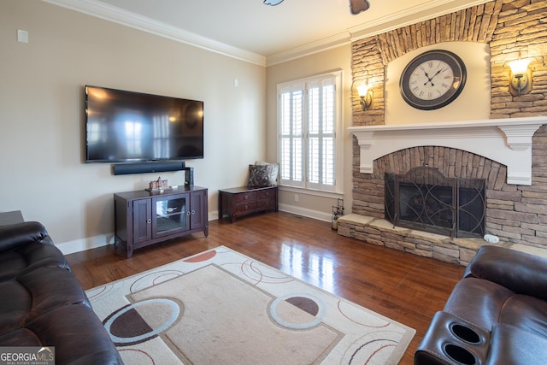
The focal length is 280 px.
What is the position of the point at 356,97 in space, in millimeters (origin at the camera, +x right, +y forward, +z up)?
(1272, 4238, 1292)

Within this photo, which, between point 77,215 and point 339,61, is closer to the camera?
point 77,215

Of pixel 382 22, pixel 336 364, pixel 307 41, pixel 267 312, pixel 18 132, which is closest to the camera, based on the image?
pixel 336 364

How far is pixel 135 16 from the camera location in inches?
144

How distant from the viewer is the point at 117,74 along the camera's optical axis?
3.62 m

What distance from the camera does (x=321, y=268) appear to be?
2990mm

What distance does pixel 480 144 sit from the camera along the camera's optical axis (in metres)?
3.17

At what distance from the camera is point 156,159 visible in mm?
3939

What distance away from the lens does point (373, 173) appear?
412cm

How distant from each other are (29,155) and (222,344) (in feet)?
9.74

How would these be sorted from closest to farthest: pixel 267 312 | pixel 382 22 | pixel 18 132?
1. pixel 267 312
2. pixel 18 132
3. pixel 382 22

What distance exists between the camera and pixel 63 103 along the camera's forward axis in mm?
3229

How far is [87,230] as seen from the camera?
3.51 meters

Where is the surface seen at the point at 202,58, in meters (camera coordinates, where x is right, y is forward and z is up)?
(-1.15, 4.54, 2.03)

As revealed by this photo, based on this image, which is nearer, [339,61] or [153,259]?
[153,259]

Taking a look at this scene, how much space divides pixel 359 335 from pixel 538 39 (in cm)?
340

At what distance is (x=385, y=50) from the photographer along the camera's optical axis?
12.7 ft

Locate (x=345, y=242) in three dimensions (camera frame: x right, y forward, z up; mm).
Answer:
(994, 3822, -824)

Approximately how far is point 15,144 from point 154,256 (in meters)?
1.88

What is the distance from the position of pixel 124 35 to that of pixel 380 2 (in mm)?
3295

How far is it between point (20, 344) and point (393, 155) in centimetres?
400

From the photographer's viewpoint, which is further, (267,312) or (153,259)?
(153,259)

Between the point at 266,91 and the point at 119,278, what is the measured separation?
4.27m
